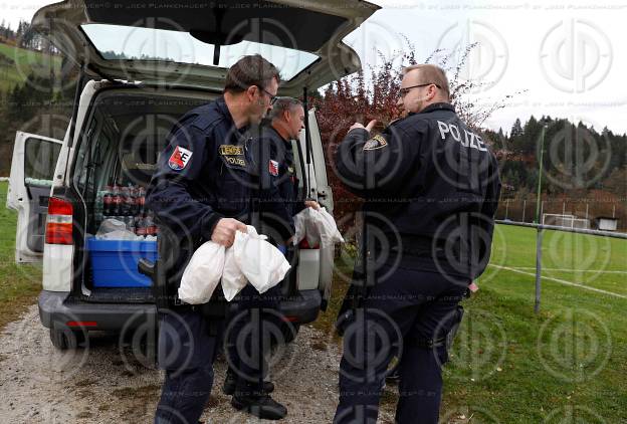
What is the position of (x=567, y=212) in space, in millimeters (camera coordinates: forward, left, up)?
(49406, -24969, -49)

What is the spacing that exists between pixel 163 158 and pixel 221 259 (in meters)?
0.55

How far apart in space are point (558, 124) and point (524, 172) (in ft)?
2.64

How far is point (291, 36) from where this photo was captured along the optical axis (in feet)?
10.3

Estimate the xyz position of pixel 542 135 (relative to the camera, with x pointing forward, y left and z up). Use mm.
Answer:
(5809, -2645, 889)

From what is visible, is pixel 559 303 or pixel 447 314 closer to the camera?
pixel 447 314

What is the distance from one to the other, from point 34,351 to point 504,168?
481cm

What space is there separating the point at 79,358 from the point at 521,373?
3.52 meters

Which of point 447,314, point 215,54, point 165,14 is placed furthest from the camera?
point 215,54

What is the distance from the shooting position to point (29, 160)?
4.45m

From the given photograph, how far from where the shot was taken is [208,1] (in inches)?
109

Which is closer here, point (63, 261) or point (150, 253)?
point (63, 261)

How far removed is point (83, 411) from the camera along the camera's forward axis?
3104 mm

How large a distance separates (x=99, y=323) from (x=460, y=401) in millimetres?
2424

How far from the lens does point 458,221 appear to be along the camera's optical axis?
2.34 m

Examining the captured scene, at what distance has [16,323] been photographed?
16.4 feet

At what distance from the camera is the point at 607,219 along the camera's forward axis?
49.1 meters

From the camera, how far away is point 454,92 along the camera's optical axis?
6301mm

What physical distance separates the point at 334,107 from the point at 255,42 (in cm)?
295

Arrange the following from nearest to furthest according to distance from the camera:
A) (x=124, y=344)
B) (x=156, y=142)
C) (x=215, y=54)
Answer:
1. (x=215, y=54)
2. (x=124, y=344)
3. (x=156, y=142)

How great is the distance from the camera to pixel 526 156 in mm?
6395

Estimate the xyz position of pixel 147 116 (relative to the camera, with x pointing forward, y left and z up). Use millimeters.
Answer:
(5418, 1795, 1036)
